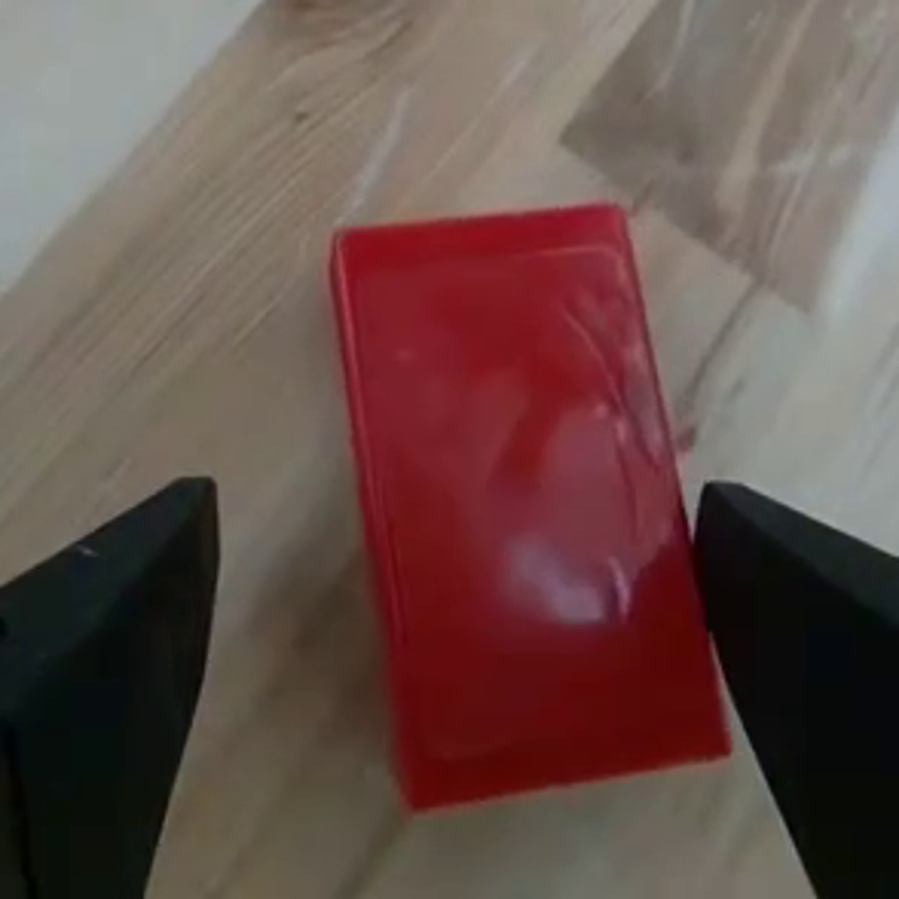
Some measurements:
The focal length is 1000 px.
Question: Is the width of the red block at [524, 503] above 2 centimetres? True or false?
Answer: True

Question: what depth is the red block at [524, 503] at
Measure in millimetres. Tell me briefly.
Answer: From where the picture was taken, the red block at [524, 503] is about 108 millimetres away.

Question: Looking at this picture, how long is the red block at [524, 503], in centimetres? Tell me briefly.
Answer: The estimated length of the red block at [524, 503] is 6.2 centimetres.

